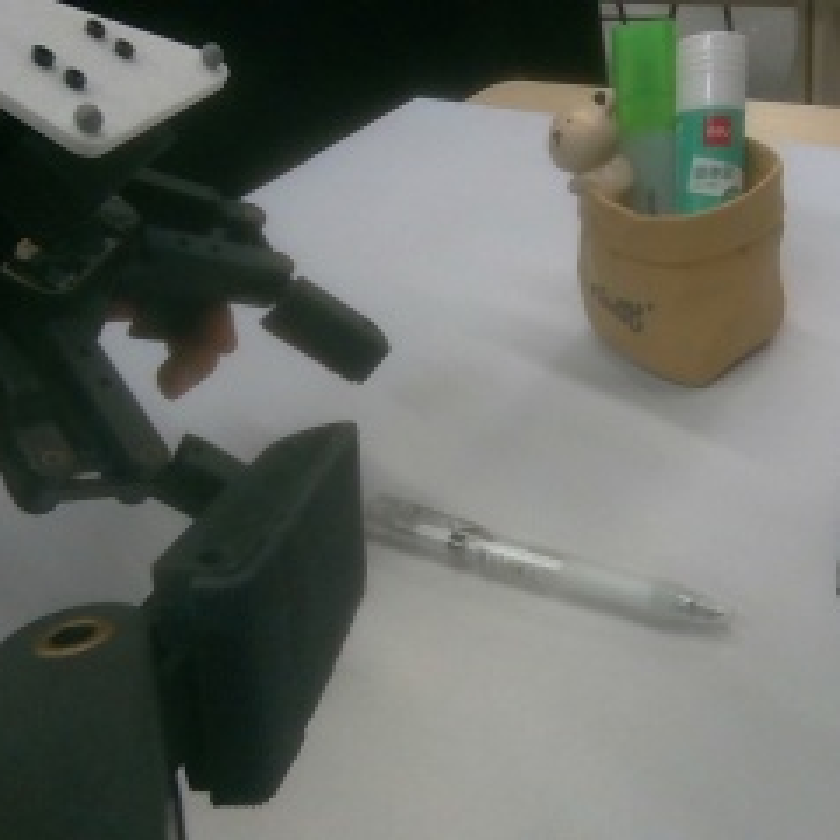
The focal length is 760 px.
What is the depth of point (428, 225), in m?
0.460
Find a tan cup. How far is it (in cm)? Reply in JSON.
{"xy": [680, 271], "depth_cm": 26.7}
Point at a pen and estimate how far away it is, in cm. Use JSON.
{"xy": [407, 526], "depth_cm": 27.5}
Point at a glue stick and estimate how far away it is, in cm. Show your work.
Position in the image: (712, 50)
Edge pixels: (677, 122), (743, 122)
Size in the image = 743 - 677 = 66 px
Actual size ≈ 2.3 cm
Distance = focal length × actual size / size in the image = 760 × 2.3 / 66 = 26.5 cm
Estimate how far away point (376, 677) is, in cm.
23.8
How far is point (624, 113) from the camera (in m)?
0.291
